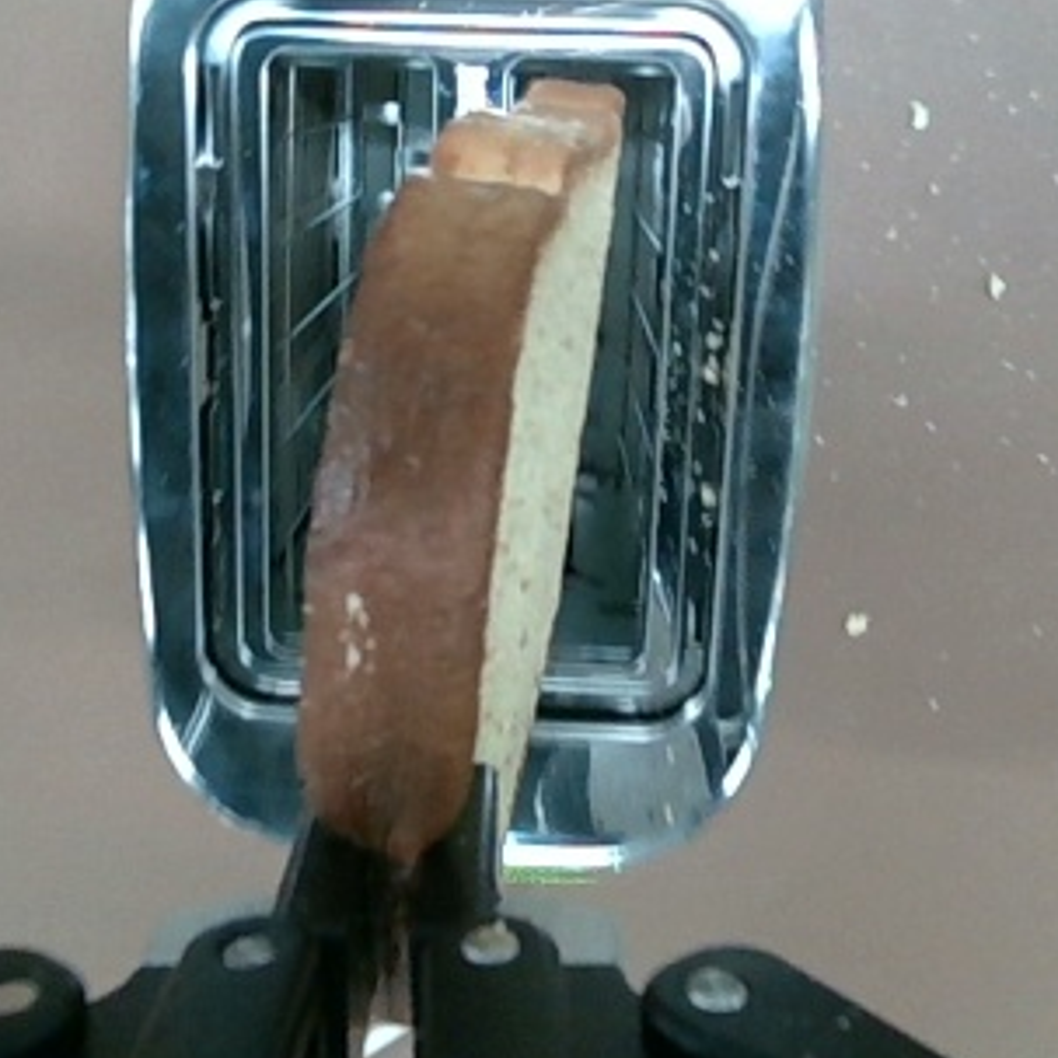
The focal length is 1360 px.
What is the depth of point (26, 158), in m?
0.48
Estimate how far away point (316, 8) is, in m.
0.28
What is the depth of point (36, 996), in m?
0.11
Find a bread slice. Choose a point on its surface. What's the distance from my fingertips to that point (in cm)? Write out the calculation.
Where the fingertips would meet: pixel (402, 840), depth ≈ 16.4 cm
Bread slice: pixel (462, 368), depth ≈ 13.4 cm
Forward = object depth - fingertip depth = 13.4 - 16.4 = -3.0 cm
Right of the fingertips ≈ 0.8 cm
Down from the fingertips ≈ -5.8 cm
Straight-line distance = √(forward² + right² + down²) = √((-3.0)² + 0.8² + (-5.8)²) = 6.6 cm
